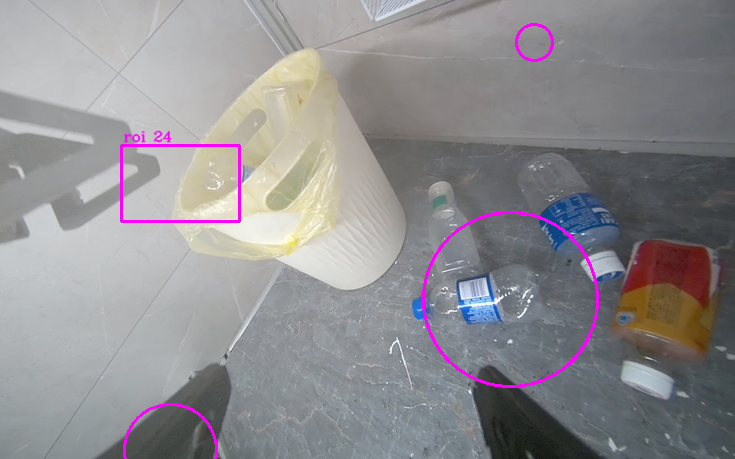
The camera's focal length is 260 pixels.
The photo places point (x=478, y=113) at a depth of 476 millimeters.
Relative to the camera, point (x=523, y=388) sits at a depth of 299 millimeters.
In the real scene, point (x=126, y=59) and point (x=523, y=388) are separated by 740 millimeters, point to point.
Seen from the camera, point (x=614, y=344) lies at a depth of 277 millimeters.
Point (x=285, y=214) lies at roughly 298 millimeters from the camera.
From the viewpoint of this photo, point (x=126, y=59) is 431 millimeters away.
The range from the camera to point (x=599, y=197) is 346 millimeters.
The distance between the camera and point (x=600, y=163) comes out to 364 millimeters.
